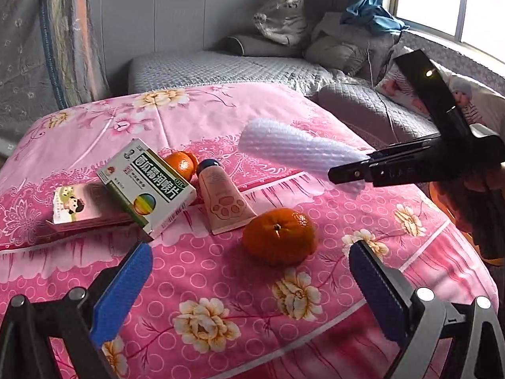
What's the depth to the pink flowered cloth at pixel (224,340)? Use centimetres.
15.1 centimetres

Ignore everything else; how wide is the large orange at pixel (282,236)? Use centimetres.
6.5 centimetres

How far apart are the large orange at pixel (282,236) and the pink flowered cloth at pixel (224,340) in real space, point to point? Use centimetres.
10.0 centimetres

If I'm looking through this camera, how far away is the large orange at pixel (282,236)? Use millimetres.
204 millimetres

